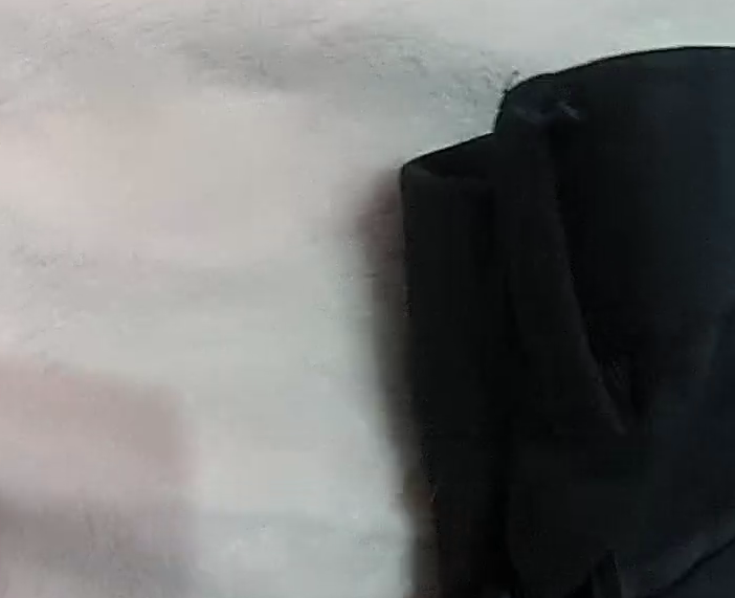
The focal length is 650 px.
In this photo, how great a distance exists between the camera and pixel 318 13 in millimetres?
105

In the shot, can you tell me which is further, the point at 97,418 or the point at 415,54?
the point at 415,54

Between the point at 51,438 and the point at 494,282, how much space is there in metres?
0.073

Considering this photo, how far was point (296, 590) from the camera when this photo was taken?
0.102 metres

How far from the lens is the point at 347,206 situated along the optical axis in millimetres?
109

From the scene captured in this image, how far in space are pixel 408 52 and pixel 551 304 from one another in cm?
5.4

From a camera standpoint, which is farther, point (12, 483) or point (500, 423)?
point (500, 423)

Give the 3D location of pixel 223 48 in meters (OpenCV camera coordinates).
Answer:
(-0.025, -0.040, 0.098)

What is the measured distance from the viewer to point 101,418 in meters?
0.090

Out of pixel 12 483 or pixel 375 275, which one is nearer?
pixel 12 483

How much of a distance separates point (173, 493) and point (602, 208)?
3.12 inches

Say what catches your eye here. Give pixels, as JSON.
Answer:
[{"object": "dark navy fabric pants", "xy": [722, 360]}]

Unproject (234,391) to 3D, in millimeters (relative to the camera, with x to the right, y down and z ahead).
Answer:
(-21, 13, 99)

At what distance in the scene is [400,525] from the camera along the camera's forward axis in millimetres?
111

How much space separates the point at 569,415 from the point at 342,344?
0.130 ft

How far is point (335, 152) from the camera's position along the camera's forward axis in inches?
4.26

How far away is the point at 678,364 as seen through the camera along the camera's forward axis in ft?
0.353

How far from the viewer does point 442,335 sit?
0.105m
